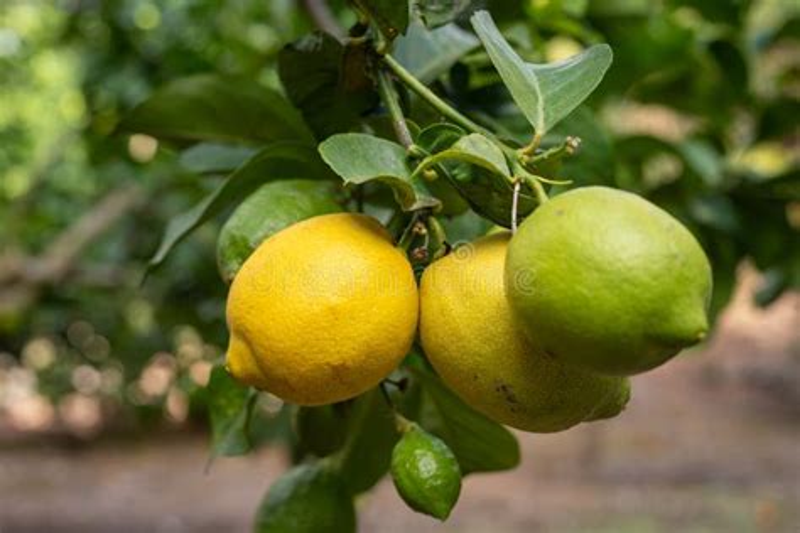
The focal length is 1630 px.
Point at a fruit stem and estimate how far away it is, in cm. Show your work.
Pixel: (432, 98)
Edge pixels: (383, 59), (495, 139)
Size in the image = √((495 − 383)² + (139 − 59)²) = 138 px
Physical size ≈ 5.1 cm
Depth = focal length × physical size ÷ size in the image = 1630 × 5.1 ÷ 138 = 60.2 cm
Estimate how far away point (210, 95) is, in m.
0.768
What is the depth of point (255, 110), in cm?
74.1
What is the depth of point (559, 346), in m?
0.491
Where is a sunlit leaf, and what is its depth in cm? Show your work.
Pixel: (544, 78)
Edge pixels: (473, 26), (588, 95)
Size in the image = √((588 − 473)² + (95 − 26)²) = 134 px
Physical size ≈ 4.7 cm
Depth = focal length × physical size ÷ size in the image = 1630 × 4.7 ÷ 134 = 57.2 cm
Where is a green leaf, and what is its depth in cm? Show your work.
Pixel: (216, 112)
Edge pixels: (132, 110), (299, 117)
Size in the image = √((299 − 132)² + (117 − 110)²) = 167 px
Physical size ≈ 7.9 cm
Depth = focal length × physical size ÷ size in the image = 1630 × 7.9 ÷ 167 = 77.1 cm
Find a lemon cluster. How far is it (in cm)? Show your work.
Pixel: (478, 309)
Edge pixels: (228, 323), (708, 296)
Size in the image = √((708 − 228)² + (323 − 296)²) = 481 px
Physical size ≈ 15.5 cm
Depth = focal length × physical size ÷ size in the image = 1630 × 15.5 ÷ 481 = 52.5 cm
